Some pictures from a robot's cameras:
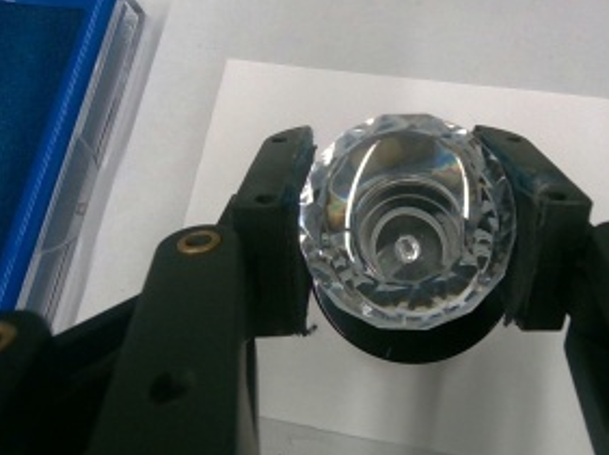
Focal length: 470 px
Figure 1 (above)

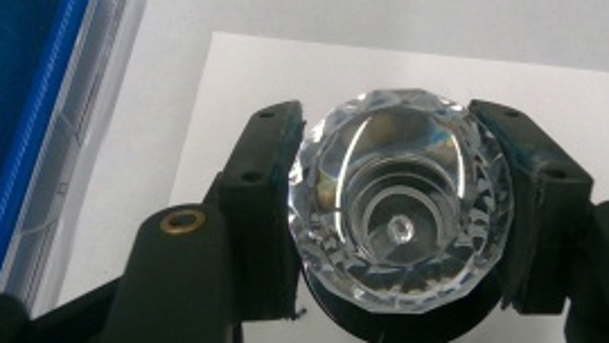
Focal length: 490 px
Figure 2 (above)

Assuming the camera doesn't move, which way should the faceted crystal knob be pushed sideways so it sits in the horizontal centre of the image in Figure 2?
Left
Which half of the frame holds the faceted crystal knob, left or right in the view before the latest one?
Right
